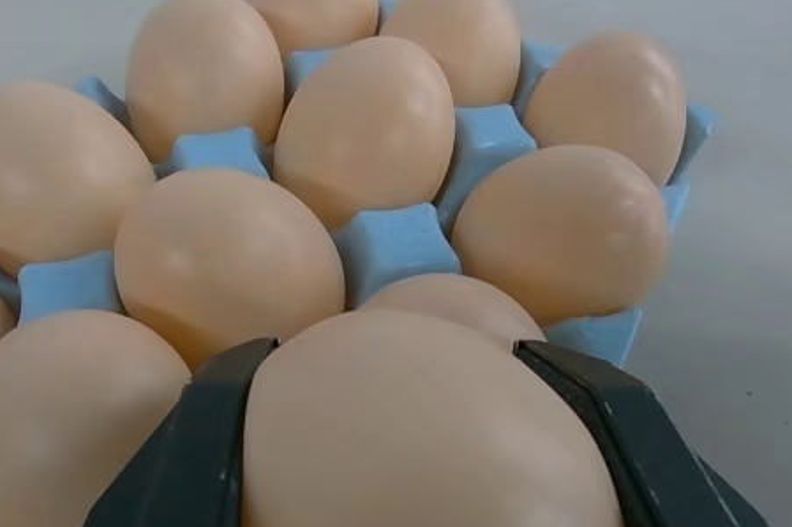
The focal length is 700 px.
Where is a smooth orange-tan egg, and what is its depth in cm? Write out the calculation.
Position in the image: (565, 228)
Edges: (489, 177), (651, 286)
Size in the image = √((651 − 489)² + (286 − 177)²) = 195 px
True size ≈ 4.0 cm
Depth = focal length × true size / size in the image = 700 × 4.0 / 195 = 14.4 cm
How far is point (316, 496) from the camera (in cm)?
6.4
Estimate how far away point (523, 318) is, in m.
0.139
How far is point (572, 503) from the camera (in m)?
0.062
